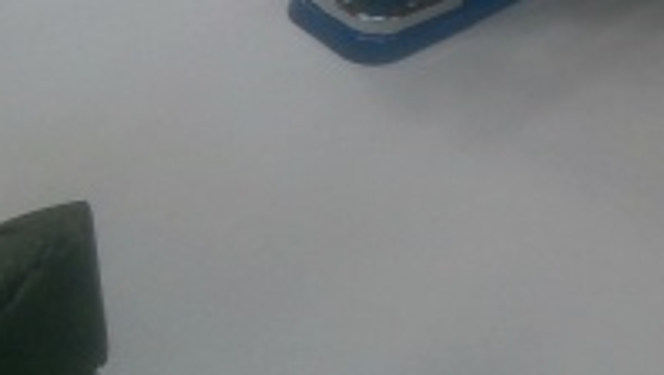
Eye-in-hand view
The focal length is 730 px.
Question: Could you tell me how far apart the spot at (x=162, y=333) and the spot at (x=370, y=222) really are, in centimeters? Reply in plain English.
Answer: Measured in 3D, the distance from the spot at (x=162, y=333) to the spot at (x=370, y=222) is 6.6 centimetres.

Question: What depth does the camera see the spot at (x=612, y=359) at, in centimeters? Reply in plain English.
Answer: The spot at (x=612, y=359) is at a depth of 17.9 centimetres.

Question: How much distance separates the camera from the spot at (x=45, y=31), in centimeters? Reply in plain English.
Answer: The camera sees the spot at (x=45, y=31) at a depth of 28.1 centimetres.

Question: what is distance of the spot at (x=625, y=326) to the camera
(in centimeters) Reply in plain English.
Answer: Judging by eye, the spot at (x=625, y=326) is 18.7 centimetres from the camera.

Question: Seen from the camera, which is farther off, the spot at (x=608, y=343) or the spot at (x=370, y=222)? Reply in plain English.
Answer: Comparing the spot at (x=370, y=222) and the spot at (x=608, y=343), the more distant object is the spot at (x=370, y=222).

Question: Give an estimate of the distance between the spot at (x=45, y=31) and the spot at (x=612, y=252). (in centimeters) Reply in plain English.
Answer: The straight-line distance between the spot at (x=45, y=31) and the spot at (x=612, y=252) is 21.8 centimetres.

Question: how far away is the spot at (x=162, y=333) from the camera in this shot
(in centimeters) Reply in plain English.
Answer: Relative to the camera, the spot at (x=162, y=333) sits at a depth of 18.2 centimetres.

